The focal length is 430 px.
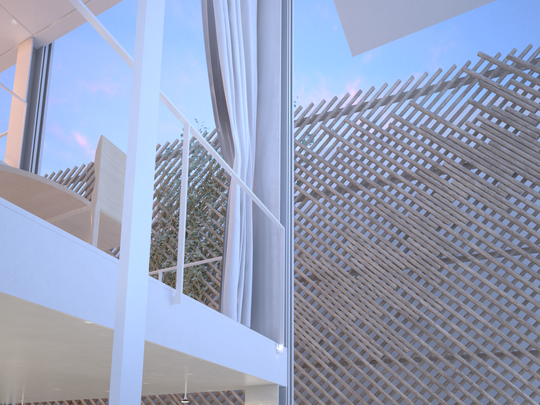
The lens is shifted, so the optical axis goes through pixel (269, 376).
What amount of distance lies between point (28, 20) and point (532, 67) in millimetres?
3643

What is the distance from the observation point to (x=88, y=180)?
16.1 ft

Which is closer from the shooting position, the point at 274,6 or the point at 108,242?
the point at 108,242

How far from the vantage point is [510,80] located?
3382mm

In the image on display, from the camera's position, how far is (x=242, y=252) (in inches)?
69.4

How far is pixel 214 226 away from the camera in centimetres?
414

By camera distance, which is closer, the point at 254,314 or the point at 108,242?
the point at 108,242

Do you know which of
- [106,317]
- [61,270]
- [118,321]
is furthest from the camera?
[106,317]

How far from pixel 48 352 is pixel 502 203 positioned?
132 inches

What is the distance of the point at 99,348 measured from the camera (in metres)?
1.15

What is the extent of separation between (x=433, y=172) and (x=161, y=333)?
3.36m

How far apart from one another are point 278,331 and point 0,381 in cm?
112

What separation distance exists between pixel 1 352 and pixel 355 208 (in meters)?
3.16

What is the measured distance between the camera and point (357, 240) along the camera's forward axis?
360cm

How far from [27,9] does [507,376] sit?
4603 millimetres

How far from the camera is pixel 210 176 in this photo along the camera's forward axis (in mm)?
4269

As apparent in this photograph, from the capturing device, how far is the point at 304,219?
5261 millimetres

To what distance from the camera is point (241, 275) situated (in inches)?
68.3

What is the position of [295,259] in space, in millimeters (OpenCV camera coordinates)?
(221, -1040, 3832)

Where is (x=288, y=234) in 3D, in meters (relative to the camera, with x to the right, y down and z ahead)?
(0.08, -0.63, 1.92)

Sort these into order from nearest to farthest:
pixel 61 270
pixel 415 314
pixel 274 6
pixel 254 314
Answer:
pixel 61 270, pixel 254 314, pixel 274 6, pixel 415 314

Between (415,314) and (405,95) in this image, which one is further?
(405,95)

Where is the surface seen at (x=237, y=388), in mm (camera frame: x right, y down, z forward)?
(-140, 51, 1869)
